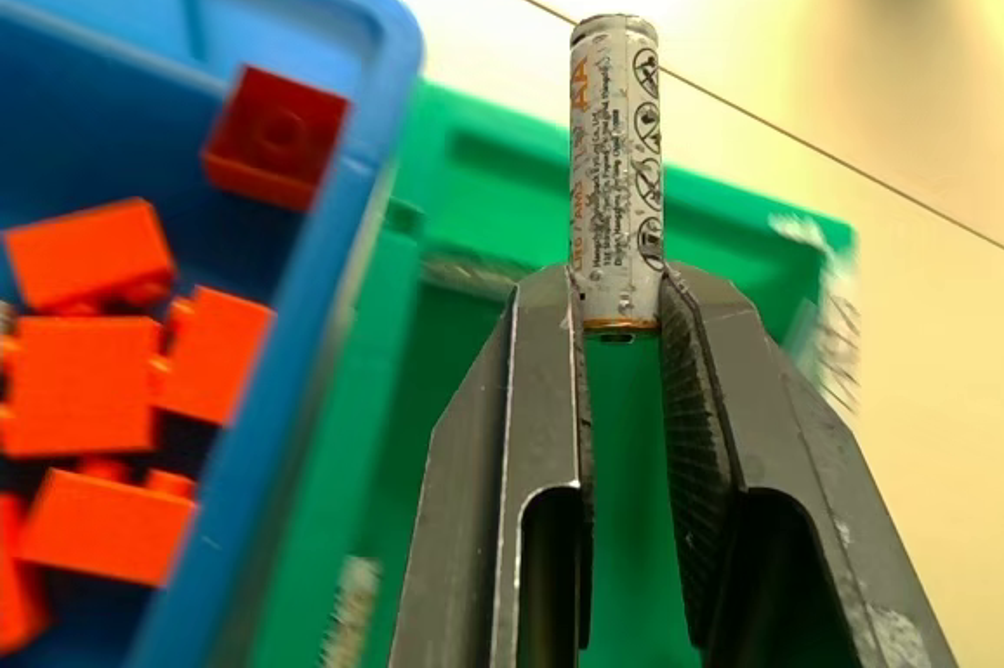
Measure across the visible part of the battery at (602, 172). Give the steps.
True size ~ 1.4 cm
Endpoints: (570, 172), (662, 172)
Apparent size = 662 - 570 = 92 px
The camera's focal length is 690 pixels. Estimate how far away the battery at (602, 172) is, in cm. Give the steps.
Distance = focal length * true size / apparent size = 690 * 1.4 / 92 = 10.5 cm
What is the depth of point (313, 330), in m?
0.134
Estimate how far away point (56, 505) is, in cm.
14.1
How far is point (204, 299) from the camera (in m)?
0.163
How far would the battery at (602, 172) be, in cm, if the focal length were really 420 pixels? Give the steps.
Distance = focal length * true size / apparent size = 420 * 1.4 / 92 = 6.4 cm
